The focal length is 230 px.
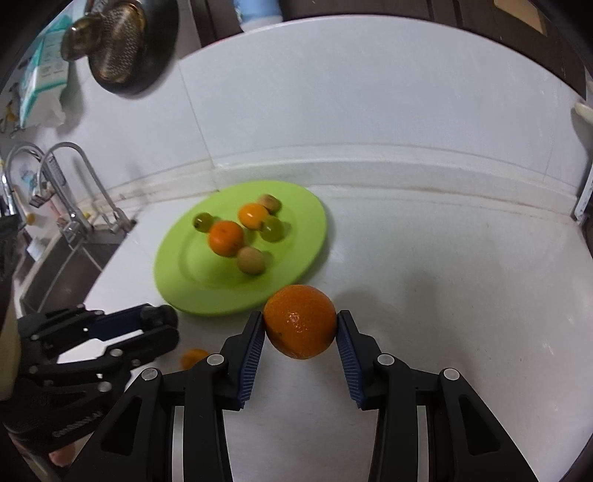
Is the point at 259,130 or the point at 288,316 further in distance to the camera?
the point at 259,130

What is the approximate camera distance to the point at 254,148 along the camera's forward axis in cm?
31.9

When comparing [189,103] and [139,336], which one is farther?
[189,103]

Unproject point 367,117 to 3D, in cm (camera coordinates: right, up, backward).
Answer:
(8.9, 18.0, -25.0)

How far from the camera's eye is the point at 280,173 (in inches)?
12.93

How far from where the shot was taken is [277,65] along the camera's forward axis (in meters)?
0.215

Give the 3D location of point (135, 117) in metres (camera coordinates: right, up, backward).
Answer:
(-0.306, 0.257, -0.285)

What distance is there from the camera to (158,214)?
380 mm

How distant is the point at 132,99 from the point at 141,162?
0.481ft

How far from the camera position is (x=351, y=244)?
24.5cm

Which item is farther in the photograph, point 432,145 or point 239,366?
point 432,145

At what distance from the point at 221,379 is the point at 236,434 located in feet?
0.373

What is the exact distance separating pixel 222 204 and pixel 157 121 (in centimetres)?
21.1

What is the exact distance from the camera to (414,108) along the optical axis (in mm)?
222

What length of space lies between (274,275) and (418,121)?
0.874 feet

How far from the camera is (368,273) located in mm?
216

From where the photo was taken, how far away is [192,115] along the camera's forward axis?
283 mm

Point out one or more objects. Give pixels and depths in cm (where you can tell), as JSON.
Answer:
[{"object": "dark strainer", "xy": [111, 45]}, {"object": "small orange", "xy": [194, 358]}, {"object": "green plate", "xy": [178, 282], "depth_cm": 23.1}]
